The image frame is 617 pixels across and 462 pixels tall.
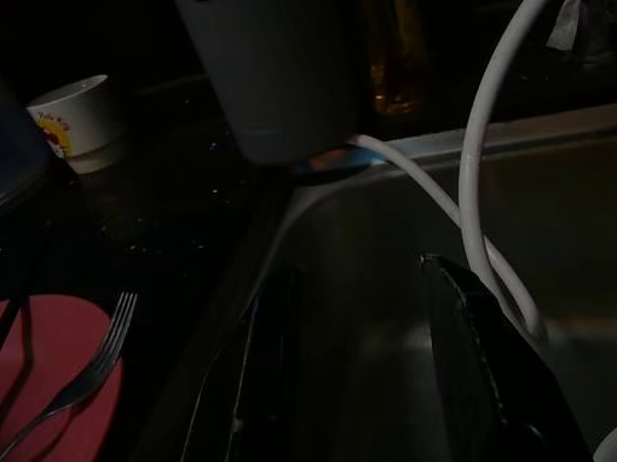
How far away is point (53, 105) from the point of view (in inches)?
18.76

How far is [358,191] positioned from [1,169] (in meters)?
0.365

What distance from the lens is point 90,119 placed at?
490 mm

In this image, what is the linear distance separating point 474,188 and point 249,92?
193 millimetres

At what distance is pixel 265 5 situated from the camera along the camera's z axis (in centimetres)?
32.7

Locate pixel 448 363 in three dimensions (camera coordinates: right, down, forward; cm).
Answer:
(2.5, 2.3, 8.7)

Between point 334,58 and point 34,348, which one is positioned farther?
point 334,58

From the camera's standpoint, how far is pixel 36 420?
19.7 centimetres

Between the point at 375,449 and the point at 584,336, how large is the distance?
196mm

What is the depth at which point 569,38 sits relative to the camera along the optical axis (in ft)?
1.165

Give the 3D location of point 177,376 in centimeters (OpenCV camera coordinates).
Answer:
(-6.2, 6.8, 23.8)

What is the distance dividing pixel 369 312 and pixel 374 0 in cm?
25.2

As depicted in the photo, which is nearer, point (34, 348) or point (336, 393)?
point (34, 348)

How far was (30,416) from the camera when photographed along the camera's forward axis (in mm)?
211

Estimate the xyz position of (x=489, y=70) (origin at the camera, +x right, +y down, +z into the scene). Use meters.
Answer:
(0.097, -0.086, 0.255)

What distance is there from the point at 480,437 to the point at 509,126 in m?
0.345

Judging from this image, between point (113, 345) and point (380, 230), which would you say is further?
point (380, 230)

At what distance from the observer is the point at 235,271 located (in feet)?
1.024

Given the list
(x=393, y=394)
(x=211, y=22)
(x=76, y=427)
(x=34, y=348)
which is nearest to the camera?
(x=76, y=427)

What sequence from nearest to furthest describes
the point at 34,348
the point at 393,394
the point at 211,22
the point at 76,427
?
the point at 76,427 → the point at 34,348 → the point at 211,22 → the point at 393,394

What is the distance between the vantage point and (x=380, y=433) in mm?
401

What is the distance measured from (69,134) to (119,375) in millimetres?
353

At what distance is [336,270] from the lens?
1.306 ft
